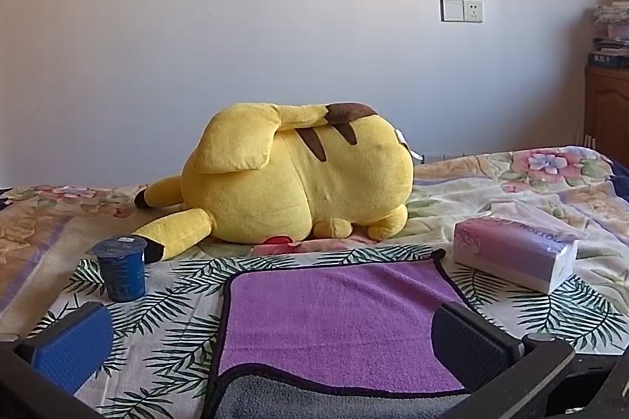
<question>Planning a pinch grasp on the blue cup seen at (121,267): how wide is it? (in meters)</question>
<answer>About 0.056m</answer>
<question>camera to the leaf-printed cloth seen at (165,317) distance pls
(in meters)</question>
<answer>About 0.545m</answer>
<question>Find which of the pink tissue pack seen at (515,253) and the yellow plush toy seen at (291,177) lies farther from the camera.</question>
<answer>The yellow plush toy</answer>
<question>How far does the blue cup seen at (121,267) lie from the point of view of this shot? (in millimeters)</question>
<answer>About 562mm</answer>
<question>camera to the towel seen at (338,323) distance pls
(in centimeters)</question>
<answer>About 50.8cm</answer>
